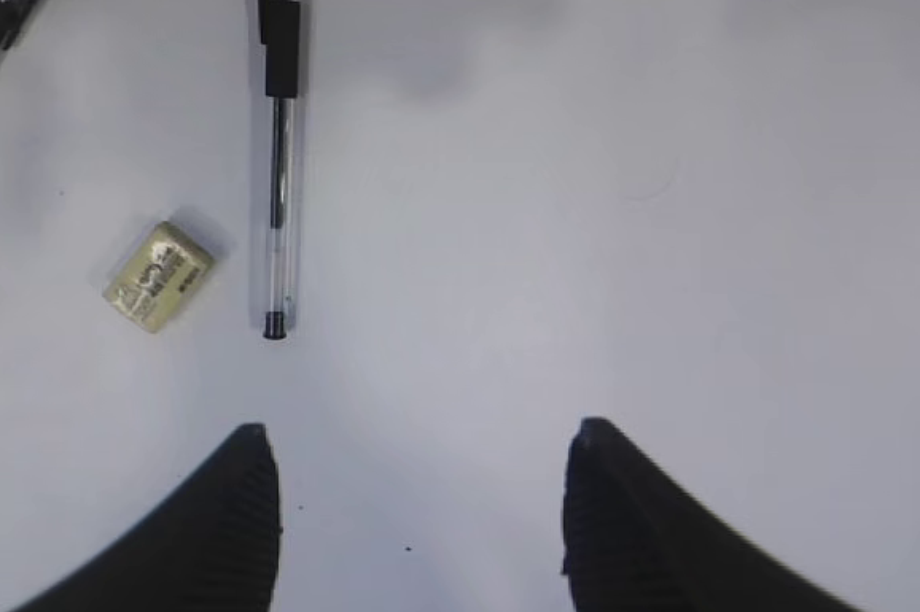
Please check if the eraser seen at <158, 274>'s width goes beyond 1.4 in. no
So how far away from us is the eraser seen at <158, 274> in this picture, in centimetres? 26.2
